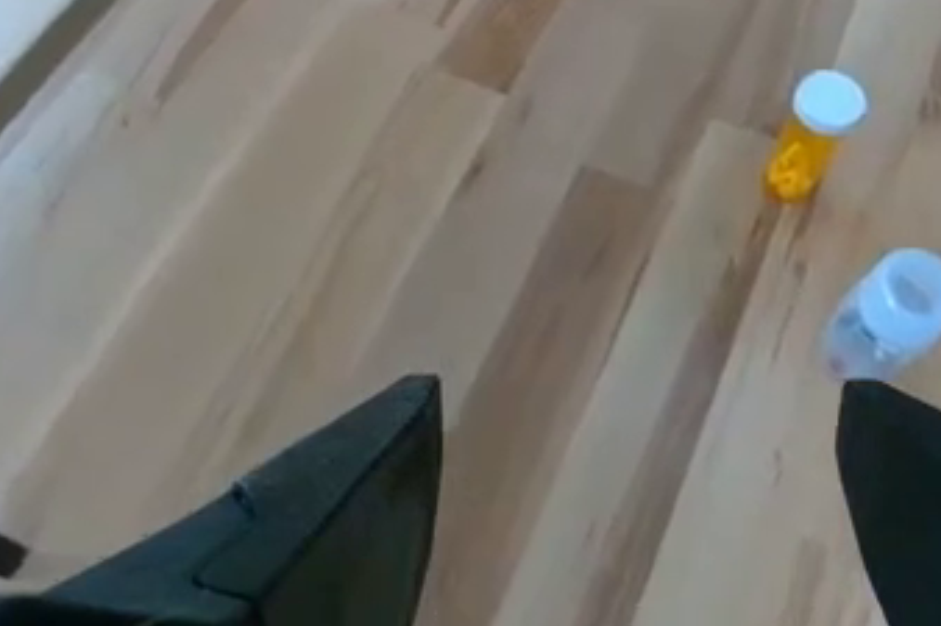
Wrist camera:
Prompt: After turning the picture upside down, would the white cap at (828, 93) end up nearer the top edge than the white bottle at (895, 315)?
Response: no

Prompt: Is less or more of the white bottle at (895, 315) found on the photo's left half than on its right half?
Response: less

